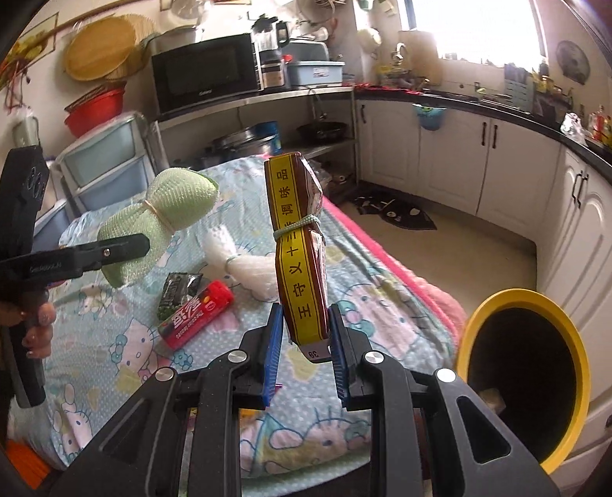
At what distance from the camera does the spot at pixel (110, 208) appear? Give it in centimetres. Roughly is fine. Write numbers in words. sixty-three centimetres
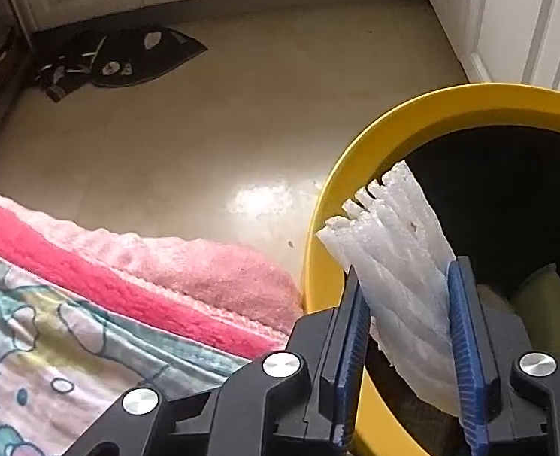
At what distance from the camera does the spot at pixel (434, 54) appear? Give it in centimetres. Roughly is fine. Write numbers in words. one hundred eleven centimetres
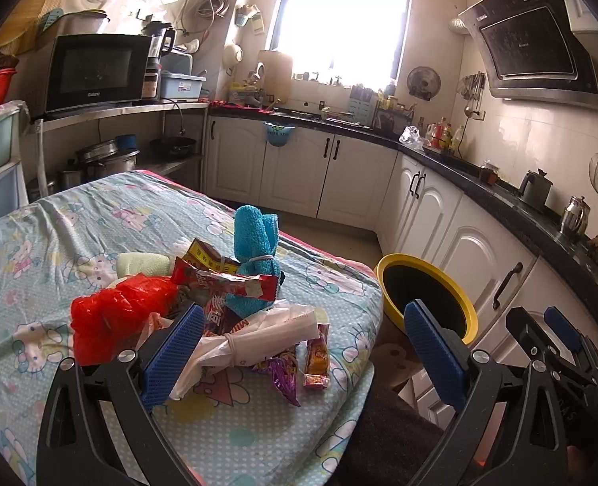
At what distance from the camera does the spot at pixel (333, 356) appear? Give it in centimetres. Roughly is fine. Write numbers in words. twenty-five centimetres
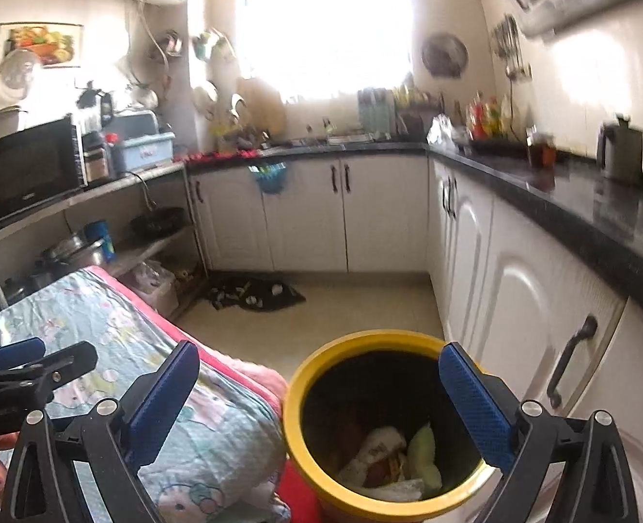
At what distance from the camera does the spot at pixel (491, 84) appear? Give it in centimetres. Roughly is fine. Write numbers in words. one hundred forty-three centimetres
